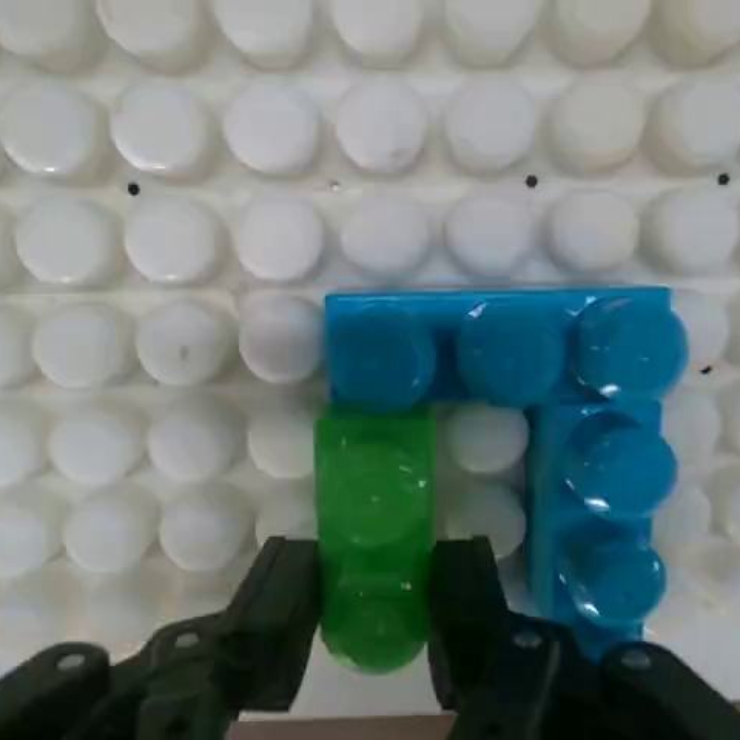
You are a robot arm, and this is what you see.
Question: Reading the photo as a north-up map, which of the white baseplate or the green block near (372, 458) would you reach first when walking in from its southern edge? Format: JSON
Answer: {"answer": "the green block"}

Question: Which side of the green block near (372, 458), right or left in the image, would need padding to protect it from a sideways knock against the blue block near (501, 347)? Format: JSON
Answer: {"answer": "right"}

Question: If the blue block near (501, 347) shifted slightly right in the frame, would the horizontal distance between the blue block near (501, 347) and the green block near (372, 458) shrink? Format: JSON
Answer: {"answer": "no"}

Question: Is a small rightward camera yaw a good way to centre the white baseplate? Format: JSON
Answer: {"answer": "no"}

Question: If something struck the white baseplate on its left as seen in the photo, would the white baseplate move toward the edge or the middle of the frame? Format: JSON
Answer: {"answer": "the middle"}

